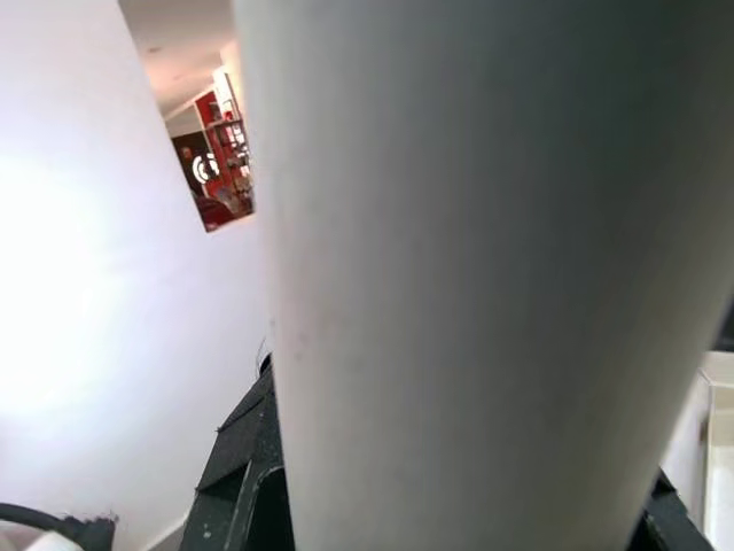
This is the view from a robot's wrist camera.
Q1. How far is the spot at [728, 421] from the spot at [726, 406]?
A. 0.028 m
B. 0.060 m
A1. A.

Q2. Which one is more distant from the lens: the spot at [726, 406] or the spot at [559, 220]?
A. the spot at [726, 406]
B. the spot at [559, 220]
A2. A.

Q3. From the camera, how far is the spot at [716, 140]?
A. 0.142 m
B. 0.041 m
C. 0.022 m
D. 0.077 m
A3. B.

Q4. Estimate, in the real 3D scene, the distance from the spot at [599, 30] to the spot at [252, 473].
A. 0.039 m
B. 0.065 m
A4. B.

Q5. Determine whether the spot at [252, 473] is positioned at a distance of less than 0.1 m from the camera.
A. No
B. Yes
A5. B.

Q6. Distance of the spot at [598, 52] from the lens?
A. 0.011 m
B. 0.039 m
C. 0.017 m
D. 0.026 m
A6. B.

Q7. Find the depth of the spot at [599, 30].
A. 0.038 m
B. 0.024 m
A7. A.

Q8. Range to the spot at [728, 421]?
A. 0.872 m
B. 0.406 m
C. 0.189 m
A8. B.

